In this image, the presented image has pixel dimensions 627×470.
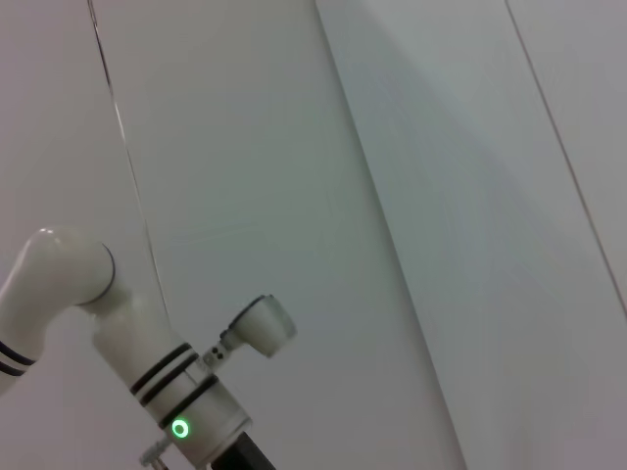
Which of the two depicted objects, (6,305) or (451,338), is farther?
(451,338)

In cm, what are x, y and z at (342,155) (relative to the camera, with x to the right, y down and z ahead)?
(3.9, -14.5, 105.6)

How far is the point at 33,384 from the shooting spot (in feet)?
2.655

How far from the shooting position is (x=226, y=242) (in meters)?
0.953

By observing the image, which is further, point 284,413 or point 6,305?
point 284,413

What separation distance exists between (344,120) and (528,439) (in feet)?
1.986

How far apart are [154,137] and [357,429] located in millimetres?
567

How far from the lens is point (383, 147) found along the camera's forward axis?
997mm

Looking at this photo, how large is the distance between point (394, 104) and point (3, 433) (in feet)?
2.395

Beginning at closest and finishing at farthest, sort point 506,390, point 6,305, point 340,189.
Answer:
point 6,305, point 506,390, point 340,189

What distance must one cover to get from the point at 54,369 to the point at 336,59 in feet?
2.288

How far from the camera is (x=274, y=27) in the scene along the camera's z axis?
1.090 m

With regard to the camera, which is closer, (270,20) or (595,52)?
(595,52)

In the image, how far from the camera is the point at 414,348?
38.53 inches

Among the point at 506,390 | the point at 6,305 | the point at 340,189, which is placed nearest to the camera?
the point at 6,305

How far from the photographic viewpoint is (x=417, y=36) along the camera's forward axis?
86.3 cm

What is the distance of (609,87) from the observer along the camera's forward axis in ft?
1.871

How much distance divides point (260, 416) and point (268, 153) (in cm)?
43.3

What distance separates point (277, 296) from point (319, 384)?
0.152 meters

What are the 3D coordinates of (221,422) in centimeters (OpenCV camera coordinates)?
(-8.6, 16.2, 51.9)

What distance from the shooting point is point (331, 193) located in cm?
102.9

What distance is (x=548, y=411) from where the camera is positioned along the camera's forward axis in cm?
71.6

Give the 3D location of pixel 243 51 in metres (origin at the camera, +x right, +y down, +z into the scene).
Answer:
(-0.137, -0.330, 1.061)
